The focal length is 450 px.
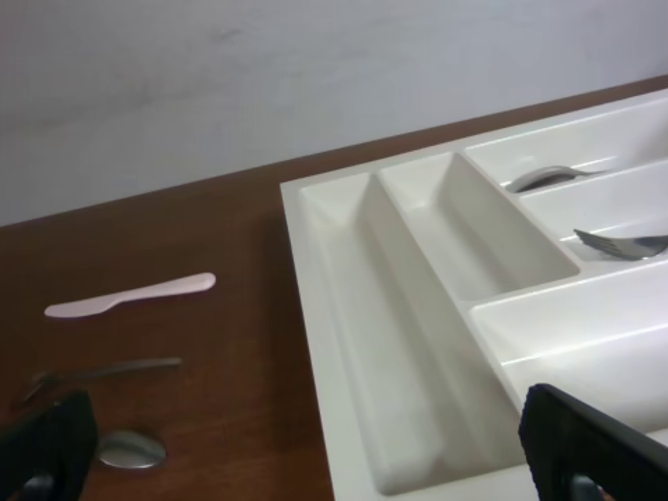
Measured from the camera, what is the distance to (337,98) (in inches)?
22.56

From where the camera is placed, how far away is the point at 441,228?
41.9 centimetres

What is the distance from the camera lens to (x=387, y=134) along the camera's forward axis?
607mm

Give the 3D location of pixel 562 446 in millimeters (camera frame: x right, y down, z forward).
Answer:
(41, 35, 83)

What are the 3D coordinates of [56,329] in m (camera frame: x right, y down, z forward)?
(-0.254, 0.072, 0.398)

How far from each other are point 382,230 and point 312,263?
0.348 feet

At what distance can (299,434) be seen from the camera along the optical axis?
0.894 feet

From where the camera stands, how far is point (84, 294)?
17.14 inches

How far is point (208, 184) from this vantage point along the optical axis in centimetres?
59.0

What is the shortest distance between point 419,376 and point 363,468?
0.348 ft

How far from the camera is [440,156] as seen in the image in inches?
17.05

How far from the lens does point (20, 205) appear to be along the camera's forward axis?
1.925ft

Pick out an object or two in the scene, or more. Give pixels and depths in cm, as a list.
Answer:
- spoon bowl (130, 447): 27.5 cm
- knife (130, 297): 41.4 cm

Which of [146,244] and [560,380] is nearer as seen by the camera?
[560,380]

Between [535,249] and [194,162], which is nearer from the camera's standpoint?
[535,249]

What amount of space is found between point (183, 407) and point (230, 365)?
0.043 m

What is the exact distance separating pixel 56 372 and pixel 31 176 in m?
0.338
